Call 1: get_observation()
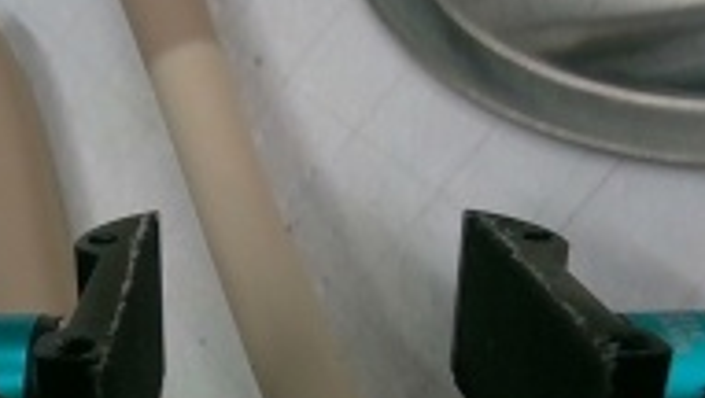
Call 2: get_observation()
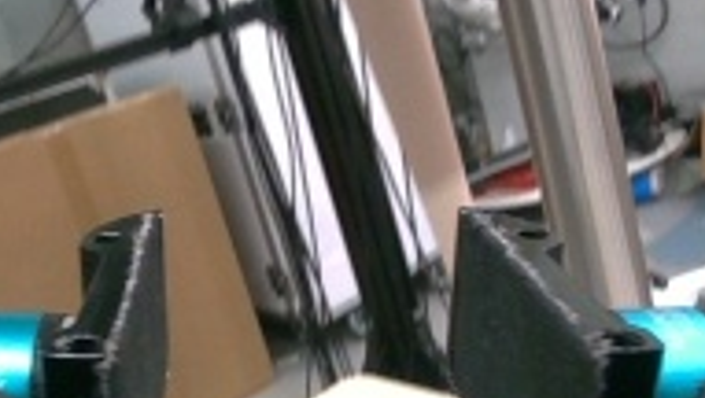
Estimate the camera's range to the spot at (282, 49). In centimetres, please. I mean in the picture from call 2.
Somewhere near 148.3 cm.

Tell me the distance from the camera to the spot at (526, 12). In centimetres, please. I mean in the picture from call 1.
Approximately 13.7 cm.

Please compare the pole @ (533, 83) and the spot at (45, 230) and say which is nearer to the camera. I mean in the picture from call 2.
The pole @ (533, 83), it seems.

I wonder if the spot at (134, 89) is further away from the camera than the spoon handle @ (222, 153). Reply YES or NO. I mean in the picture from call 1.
YES.

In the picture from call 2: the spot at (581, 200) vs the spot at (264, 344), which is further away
The spot at (264, 344) is more distant.

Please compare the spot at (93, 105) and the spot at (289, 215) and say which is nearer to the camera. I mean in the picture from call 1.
The spot at (289, 215) sits closer.

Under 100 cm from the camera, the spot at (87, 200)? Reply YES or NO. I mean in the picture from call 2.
NO.

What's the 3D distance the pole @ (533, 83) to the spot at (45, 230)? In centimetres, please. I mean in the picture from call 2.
approx 184.7 cm

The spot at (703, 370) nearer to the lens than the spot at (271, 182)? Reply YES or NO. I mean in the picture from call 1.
YES.

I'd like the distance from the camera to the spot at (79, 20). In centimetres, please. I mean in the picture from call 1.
About 18.2 cm from the camera.

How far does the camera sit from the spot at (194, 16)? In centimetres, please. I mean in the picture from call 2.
Somewhere near 134.2 cm.

